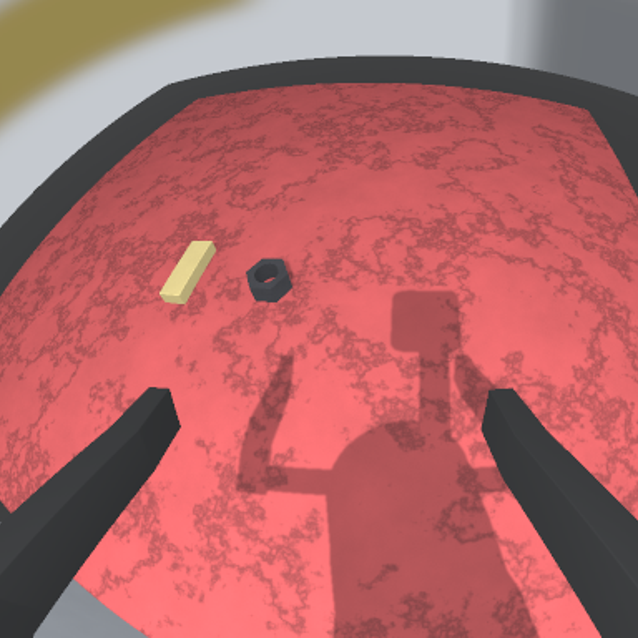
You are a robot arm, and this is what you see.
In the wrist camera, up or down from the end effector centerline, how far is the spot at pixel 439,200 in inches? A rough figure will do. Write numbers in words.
Up two inches
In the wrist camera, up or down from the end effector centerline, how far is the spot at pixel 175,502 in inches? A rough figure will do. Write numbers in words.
Down six inches
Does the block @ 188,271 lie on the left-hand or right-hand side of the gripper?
Left
